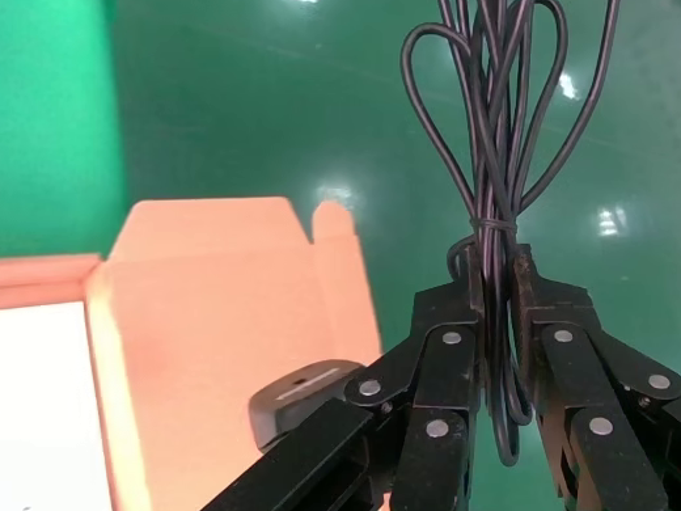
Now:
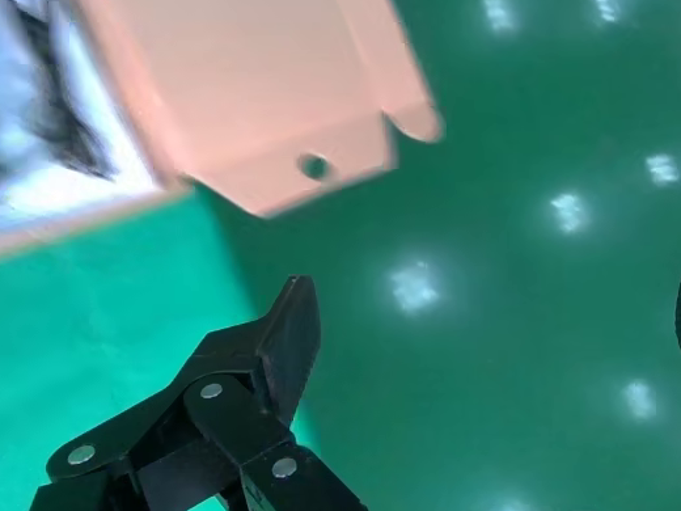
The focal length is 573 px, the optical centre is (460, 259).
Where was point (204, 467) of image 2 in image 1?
on the gripper
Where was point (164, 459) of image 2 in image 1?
on the gripper
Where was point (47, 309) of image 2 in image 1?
out of view
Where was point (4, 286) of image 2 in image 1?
out of view
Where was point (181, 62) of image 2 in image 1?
[124, 401]
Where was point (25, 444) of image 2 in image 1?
out of view
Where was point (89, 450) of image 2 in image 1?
on the gripper
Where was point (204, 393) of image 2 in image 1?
on the gripper
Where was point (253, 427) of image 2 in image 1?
on the gripper
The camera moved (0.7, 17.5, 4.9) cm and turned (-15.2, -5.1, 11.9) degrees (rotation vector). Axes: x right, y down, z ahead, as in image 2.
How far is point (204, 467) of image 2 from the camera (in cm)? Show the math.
In image 1: it moves with the camera, so can't triangulate
Depth by eye ≈ 10.0 cm
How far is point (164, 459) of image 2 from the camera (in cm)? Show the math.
In image 1: it moves with the camera, so can't triangulate
Depth by eye ≈ 9.2 cm
